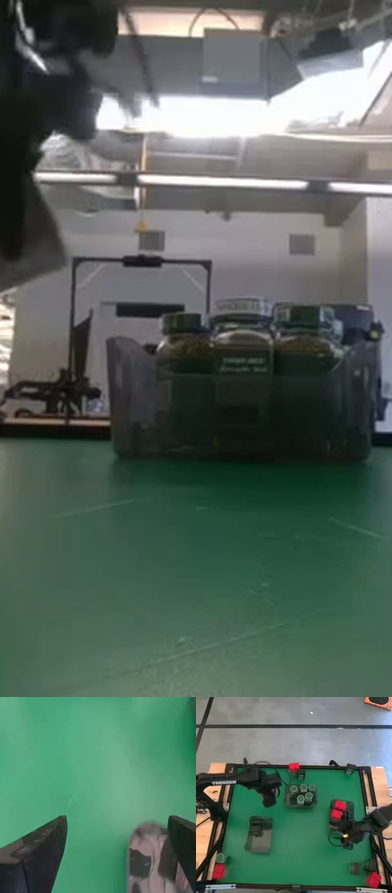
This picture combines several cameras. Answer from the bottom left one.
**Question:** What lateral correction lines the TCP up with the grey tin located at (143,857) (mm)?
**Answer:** right by 45 mm

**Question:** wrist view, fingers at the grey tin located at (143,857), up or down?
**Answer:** down

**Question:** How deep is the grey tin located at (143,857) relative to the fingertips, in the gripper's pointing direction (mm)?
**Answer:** 99 mm

